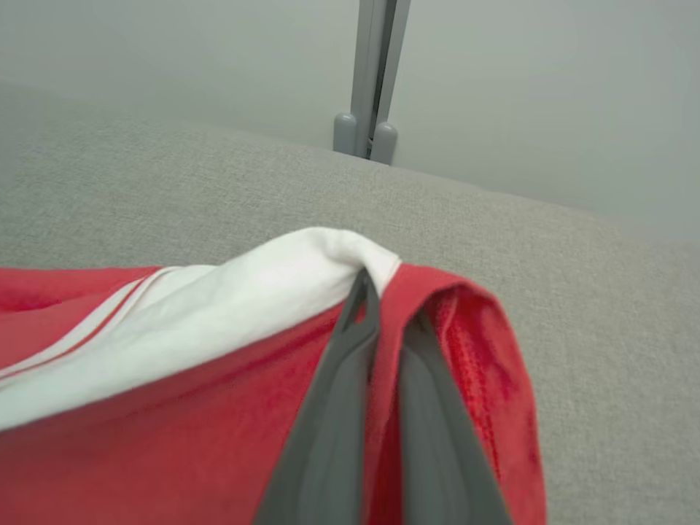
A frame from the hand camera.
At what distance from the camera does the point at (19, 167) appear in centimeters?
Approximately 28.3 centimetres

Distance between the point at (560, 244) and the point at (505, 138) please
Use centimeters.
Approximately 32.4 centimetres

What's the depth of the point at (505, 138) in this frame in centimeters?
Approximately 54.4 centimetres

